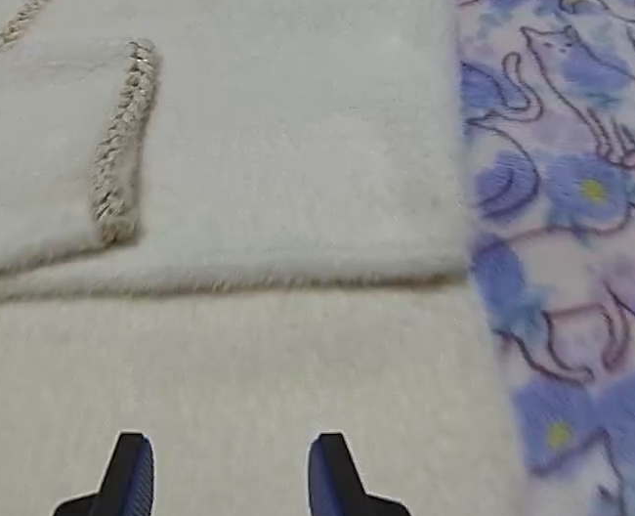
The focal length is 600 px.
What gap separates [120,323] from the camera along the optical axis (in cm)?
21.8

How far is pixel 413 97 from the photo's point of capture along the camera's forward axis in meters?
0.274

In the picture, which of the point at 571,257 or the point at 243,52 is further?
the point at 243,52

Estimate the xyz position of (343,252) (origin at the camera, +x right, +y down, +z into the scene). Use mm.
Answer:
(10, -2, 234)

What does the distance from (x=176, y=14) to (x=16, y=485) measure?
266mm

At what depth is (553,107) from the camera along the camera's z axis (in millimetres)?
289

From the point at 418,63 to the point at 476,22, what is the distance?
72 millimetres

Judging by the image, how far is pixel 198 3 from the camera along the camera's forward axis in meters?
0.326

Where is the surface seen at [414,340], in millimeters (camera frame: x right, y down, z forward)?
(36, 30, 218)

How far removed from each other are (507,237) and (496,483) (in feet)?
0.357

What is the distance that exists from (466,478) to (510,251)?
103mm

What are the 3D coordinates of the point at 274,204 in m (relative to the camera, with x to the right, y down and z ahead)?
(-0.018, -0.022, 0.247)

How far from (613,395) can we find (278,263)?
144 mm

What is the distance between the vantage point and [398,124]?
0.265 m

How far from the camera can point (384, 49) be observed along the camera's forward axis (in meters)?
0.296

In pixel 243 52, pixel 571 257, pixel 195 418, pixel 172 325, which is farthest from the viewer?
pixel 243 52

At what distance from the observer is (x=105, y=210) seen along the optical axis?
9.29 inches

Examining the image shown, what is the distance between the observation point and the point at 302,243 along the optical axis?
0.236 metres

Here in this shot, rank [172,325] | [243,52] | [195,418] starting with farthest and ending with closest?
[243,52]
[172,325]
[195,418]

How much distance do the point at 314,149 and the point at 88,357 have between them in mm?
131

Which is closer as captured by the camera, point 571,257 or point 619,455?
point 619,455

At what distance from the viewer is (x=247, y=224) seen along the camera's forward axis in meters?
0.242

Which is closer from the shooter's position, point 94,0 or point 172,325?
point 172,325
